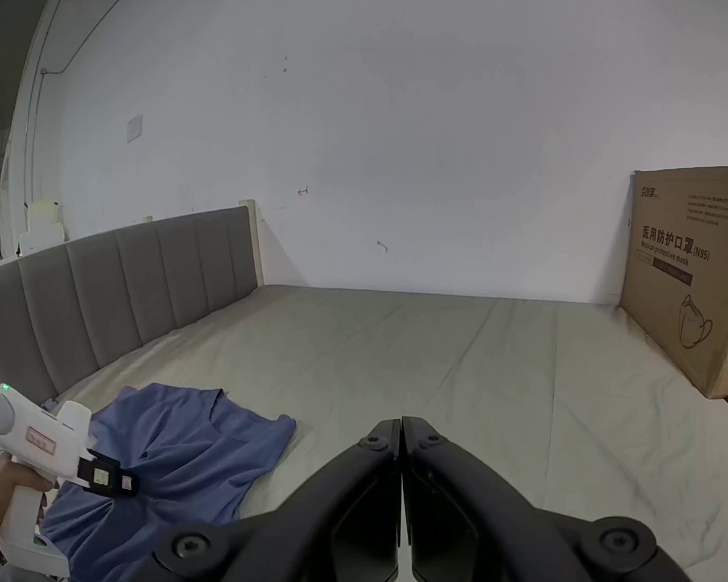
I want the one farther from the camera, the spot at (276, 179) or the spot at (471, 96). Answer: That would be the spot at (276, 179).
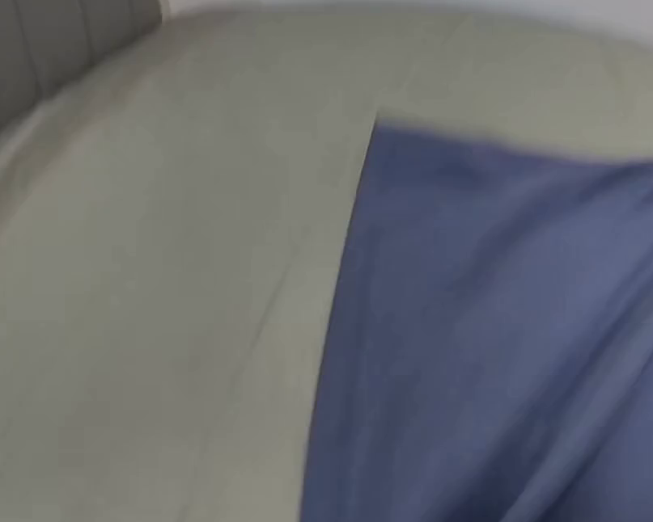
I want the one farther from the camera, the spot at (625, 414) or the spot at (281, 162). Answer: That would be the spot at (281, 162).
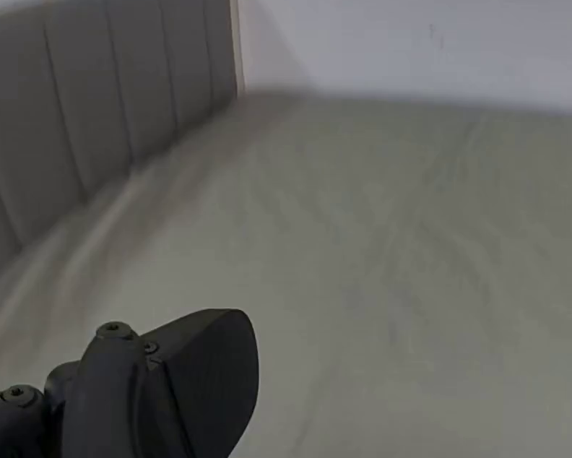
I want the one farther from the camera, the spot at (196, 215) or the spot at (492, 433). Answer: That would be the spot at (196, 215).
